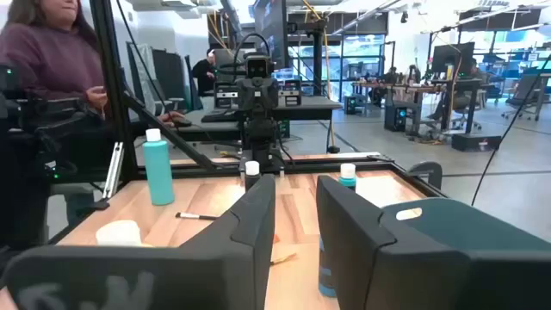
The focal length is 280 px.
To get the white cap near (x=347, y=167) sliding toward the teal bottle near (x=156, y=146), which side of it do I hit, right or left, camera view? right
To guard the white cap near (x=347, y=167) against a sideways collision with the teal bottle near (x=156, y=146), on which side of the white cap near (x=347, y=167) should a bumper go, right or left? left
